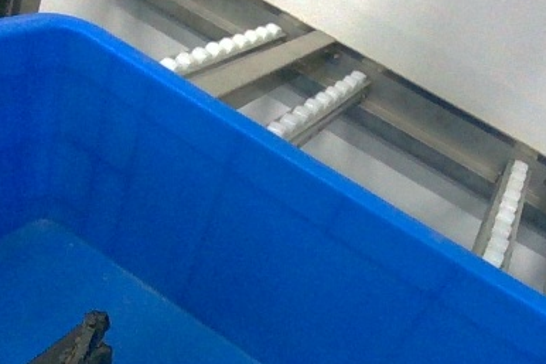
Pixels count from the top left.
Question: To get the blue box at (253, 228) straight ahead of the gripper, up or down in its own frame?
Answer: down

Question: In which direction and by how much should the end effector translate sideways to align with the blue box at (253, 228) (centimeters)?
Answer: 3.4cm left

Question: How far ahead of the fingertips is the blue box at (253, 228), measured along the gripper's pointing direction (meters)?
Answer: 0.208m

